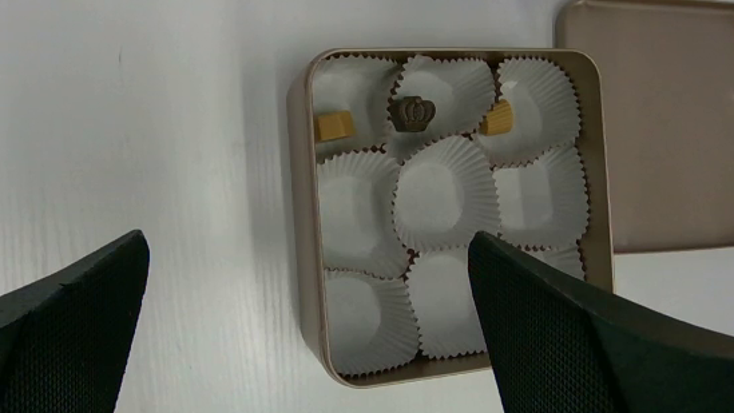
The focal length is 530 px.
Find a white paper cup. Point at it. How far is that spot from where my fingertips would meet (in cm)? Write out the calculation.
Where the fingertips would meet: pixel (307, 249), depth ≈ 14.9 cm
White paper cup: pixel (369, 316), depth ≈ 32.9 cm
Ahead = object depth − fingertip depth = 32.9 − 14.9 = 18.0 cm
Right of the fingertips ≈ 3.5 cm
Down from the fingertips ≈ 6.4 cm
Distance = √(ahead² + right² + down²) = √(18.0² + 3.5² + 6.4²) = 19.4 cm
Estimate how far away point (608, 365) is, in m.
0.081
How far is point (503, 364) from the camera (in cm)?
12.5
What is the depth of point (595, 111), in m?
0.320
